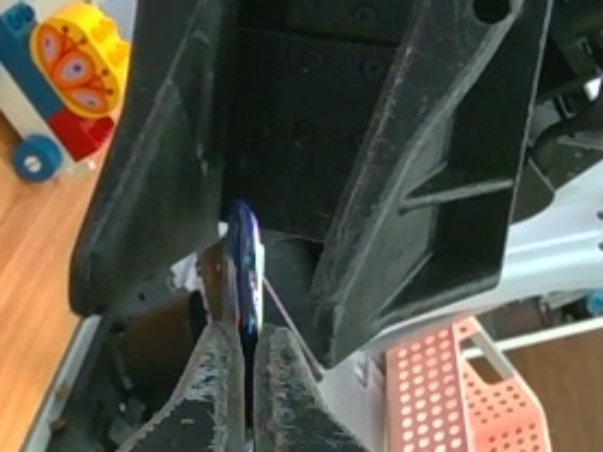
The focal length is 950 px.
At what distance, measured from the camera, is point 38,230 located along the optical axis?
1.826 ft

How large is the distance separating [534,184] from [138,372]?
11.16 inches

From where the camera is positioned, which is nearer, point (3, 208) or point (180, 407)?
point (180, 407)

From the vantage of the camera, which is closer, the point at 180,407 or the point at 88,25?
the point at 180,407

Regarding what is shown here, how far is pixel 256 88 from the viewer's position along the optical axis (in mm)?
232

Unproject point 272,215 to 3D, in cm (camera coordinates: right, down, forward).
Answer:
(-0.8, -0.3, 23.7)

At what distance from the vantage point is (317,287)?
0.537 feet

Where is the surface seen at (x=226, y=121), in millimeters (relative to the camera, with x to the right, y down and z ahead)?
(-18, -25, 228)

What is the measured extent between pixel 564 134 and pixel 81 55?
0.968 ft

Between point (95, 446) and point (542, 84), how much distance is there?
0.316 meters

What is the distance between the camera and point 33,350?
50.8cm

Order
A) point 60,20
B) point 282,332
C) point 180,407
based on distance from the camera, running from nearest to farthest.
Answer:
point 180,407
point 282,332
point 60,20

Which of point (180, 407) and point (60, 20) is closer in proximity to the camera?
point (180, 407)

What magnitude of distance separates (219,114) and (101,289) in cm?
6.5

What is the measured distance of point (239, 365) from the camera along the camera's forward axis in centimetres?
12.2

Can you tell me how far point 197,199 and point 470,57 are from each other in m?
0.066

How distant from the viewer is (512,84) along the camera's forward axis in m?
0.211

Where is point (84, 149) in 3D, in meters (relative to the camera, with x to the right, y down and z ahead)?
(-0.131, -0.046, 0.564)

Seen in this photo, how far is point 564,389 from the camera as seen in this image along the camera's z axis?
377.8cm

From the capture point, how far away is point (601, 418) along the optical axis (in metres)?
3.671

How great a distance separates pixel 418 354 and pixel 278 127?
2.326 ft

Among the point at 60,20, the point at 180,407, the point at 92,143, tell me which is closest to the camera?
the point at 180,407

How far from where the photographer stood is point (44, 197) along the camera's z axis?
0.574 metres
